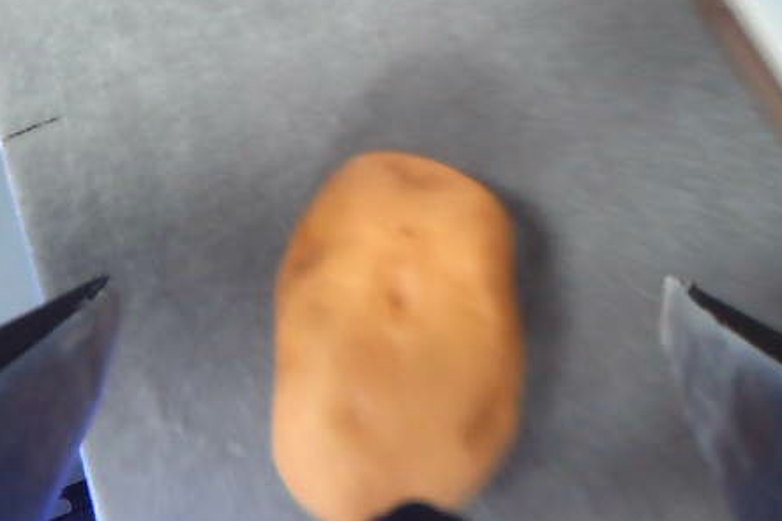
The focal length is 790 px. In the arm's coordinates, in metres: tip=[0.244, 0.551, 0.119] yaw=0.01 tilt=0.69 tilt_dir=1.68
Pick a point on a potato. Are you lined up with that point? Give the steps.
Potato: at (398, 331)
Going straight down, the gripper lands at: (420, 324)
Error right in the image ≈ -0.005 m
Error up in the image ≈ -0.002 m
Image right, in the arm's axes = (cos(yaw), sin(yaw)) = (cos(0.01), sin(0.01)) = (1.000, 0.010)
Image up, in the arm's axes = (-sin(yaw), cos(yaw)) = (-0.010, 1.000)
Move = error right × image right + error up × image up = -0.005 × (1.000, 0.010) + (-0.002) × (-0.010, 1.000) = (-0.005, -0.002) m
New position = tip + move = (0.244, 0.551) + (-0.005, -0.002) = (0.239, 0.549) m
Length of the move = √((-0.005)² + (-0.002)²) = 0.005 m
Lined up (within 0.02 m)? 0.005 < 0.02, so yes
